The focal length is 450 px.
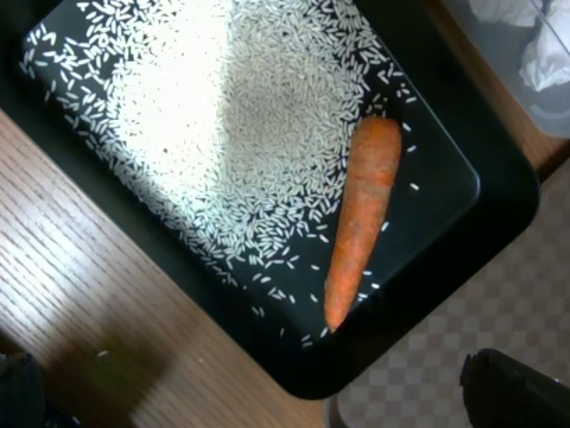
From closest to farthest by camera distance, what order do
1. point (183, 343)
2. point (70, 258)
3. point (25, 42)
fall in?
point (25, 42) → point (70, 258) → point (183, 343)

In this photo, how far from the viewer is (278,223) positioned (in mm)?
275

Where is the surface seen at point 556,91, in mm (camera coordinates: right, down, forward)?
(151, -68, 263)

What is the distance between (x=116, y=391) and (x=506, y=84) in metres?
0.31

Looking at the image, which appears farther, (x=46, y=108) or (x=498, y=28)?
(x=498, y=28)

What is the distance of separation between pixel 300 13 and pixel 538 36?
0.12m

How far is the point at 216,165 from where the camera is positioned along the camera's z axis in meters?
0.26

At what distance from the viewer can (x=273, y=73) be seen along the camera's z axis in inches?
10.13

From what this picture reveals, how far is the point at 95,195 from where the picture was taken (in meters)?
0.24

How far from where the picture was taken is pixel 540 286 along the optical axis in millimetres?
324

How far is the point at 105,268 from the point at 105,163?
0.06m

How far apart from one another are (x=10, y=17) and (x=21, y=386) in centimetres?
20.0

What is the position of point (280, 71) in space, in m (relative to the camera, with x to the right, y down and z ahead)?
(-0.003, -0.081, 0.258)

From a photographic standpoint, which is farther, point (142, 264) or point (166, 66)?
point (142, 264)

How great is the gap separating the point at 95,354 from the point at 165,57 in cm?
18.2

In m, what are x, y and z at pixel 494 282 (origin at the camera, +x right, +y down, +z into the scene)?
(0.140, 0.046, 0.316)

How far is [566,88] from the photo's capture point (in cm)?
25.4

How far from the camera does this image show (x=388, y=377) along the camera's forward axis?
313 millimetres

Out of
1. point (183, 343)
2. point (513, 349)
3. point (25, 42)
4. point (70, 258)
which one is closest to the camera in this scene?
point (25, 42)

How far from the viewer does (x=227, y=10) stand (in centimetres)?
24.6

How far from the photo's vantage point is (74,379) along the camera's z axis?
27.1cm

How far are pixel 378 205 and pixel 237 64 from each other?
11.2 cm
